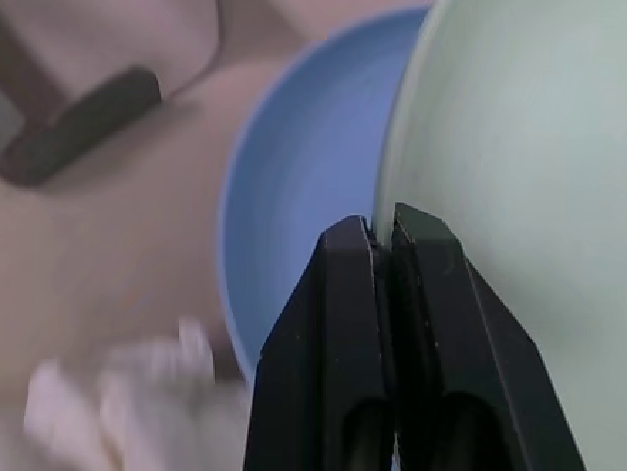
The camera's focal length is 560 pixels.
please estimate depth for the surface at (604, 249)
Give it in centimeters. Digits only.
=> 13.1
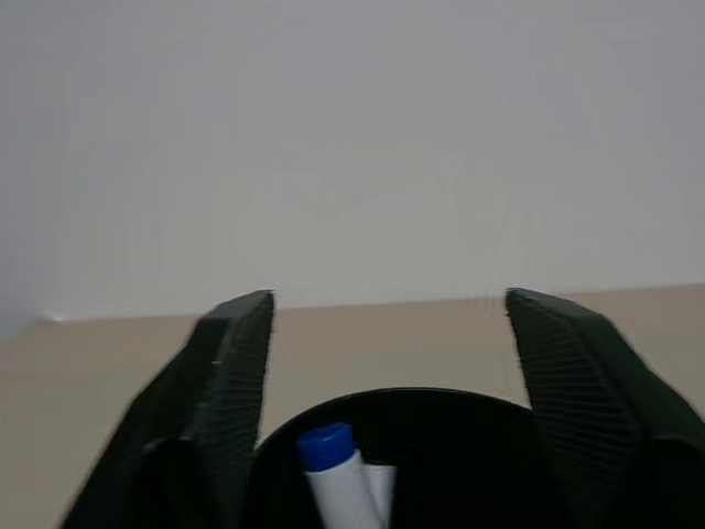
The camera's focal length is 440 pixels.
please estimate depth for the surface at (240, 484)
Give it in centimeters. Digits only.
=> 7.3
